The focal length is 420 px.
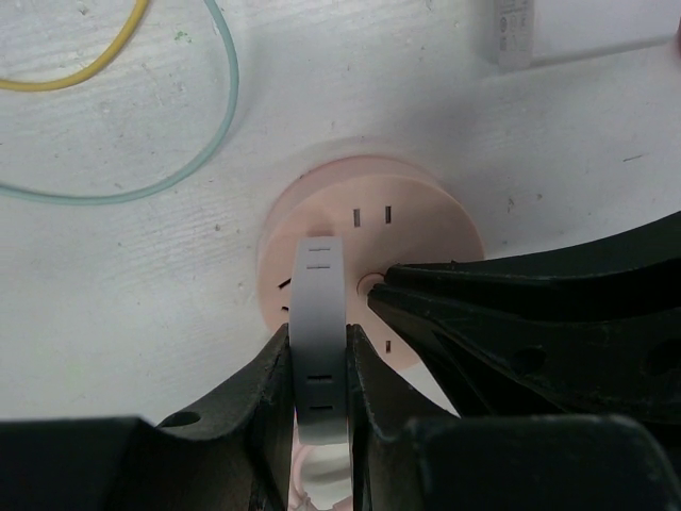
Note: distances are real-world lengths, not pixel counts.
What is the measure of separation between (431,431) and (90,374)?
0.766 ft

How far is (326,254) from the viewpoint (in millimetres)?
137

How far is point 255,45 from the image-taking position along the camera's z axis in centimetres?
15.8

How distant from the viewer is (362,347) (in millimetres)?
115

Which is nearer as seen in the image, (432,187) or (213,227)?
(432,187)

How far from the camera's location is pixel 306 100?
6.67 inches

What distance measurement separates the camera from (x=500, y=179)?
0.644 ft

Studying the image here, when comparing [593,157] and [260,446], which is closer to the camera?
[260,446]

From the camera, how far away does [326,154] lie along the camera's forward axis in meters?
0.181

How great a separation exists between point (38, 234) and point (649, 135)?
0.284 metres

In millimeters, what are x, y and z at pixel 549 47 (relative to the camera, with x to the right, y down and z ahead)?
(71, -75, 145)

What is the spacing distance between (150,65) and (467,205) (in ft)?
0.486

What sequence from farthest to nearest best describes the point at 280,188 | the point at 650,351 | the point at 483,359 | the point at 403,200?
1. the point at 280,188
2. the point at 403,200
3. the point at 483,359
4. the point at 650,351

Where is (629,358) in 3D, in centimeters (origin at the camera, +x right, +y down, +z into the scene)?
(5.5, 1.9, 8.0)

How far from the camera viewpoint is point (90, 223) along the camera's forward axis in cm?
18.1

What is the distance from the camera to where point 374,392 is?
0.279 ft

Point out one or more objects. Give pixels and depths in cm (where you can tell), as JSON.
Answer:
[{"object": "pale grey plug", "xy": [320, 309], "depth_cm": 11.8}, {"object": "round pink socket", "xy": [410, 208], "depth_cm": 16.6}, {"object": "yellow cable", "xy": [82, 75]}]
